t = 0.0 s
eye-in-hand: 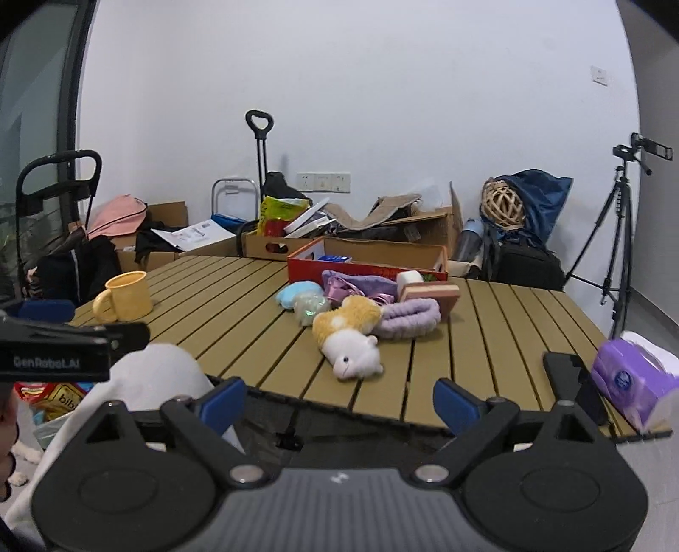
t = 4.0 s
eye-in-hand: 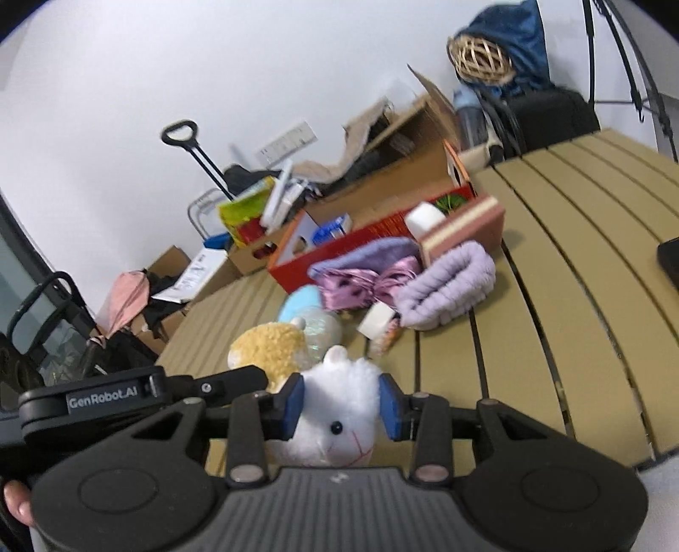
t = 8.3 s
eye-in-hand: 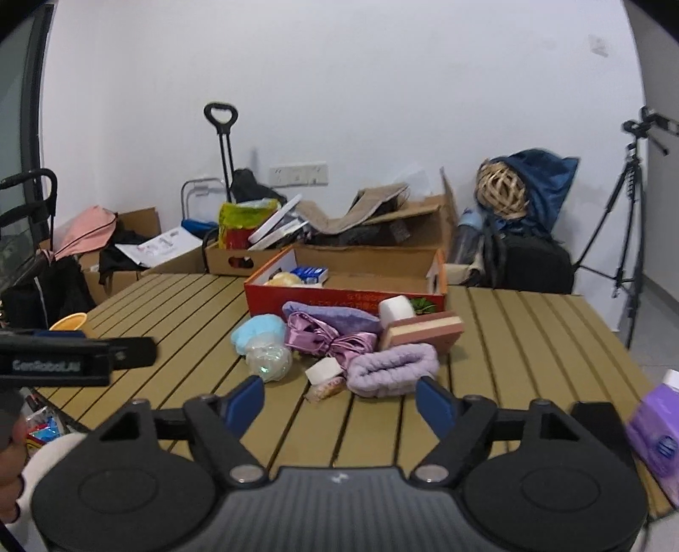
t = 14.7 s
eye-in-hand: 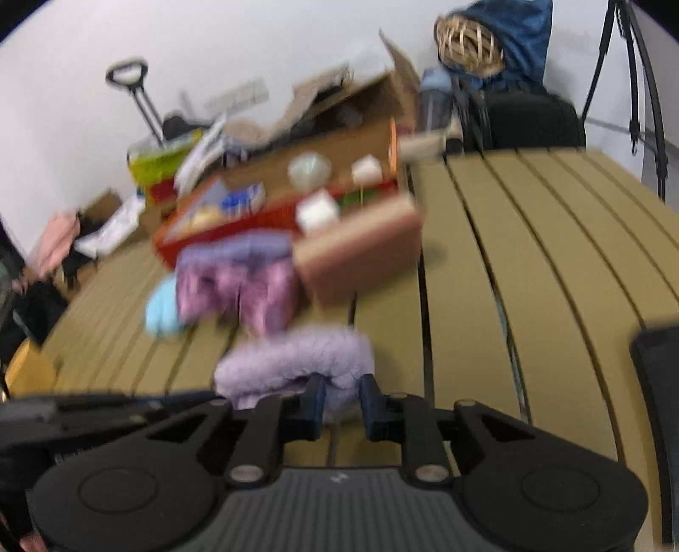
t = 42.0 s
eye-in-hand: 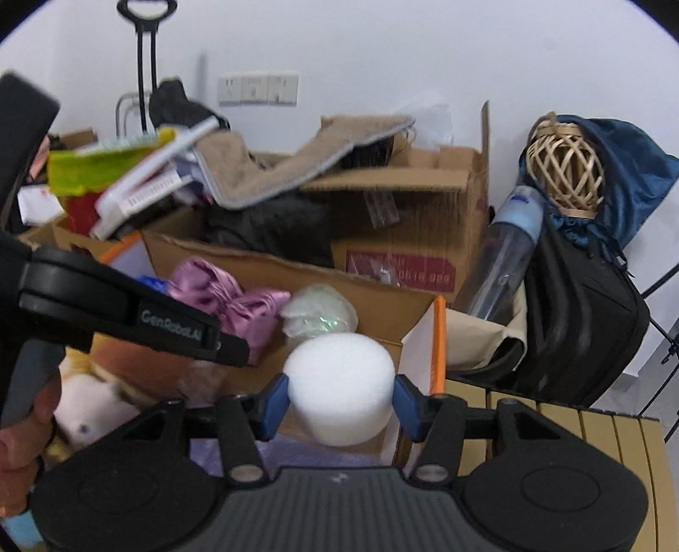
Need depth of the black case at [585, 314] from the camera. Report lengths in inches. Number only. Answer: 9.3
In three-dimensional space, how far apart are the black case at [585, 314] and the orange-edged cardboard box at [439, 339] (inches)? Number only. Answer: 6.7
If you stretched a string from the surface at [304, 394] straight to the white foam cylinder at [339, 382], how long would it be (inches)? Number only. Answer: 0.6
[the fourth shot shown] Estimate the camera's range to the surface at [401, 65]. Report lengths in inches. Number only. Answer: 20.5
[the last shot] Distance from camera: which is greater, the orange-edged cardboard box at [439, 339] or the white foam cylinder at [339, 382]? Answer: orange-edged cardboard box
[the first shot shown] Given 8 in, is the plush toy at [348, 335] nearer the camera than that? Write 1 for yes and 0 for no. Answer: 0
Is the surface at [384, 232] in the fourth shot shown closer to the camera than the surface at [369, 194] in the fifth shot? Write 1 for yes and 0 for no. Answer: 1
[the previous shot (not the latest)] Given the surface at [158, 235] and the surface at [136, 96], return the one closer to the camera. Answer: surface at [158, 235]
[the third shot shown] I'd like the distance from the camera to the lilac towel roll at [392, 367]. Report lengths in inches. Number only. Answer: 13.3
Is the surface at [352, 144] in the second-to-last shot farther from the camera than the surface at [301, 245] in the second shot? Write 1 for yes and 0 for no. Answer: 0
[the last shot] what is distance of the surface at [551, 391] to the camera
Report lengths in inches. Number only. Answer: 10.0
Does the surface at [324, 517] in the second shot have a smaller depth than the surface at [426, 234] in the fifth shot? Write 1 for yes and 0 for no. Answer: 1
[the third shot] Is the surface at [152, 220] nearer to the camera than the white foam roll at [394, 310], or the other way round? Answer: white foam roll at [394, 310]
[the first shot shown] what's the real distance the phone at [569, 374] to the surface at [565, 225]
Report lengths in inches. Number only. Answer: 41.4
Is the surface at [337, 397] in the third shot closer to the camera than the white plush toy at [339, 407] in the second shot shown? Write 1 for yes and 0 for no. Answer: 0
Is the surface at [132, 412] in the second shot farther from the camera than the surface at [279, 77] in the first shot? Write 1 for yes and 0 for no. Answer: 0
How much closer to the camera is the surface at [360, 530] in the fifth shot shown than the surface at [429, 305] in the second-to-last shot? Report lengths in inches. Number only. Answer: 7.6
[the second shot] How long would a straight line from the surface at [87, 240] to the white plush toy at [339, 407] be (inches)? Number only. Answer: 89.1
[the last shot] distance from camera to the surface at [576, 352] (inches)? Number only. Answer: 8.9
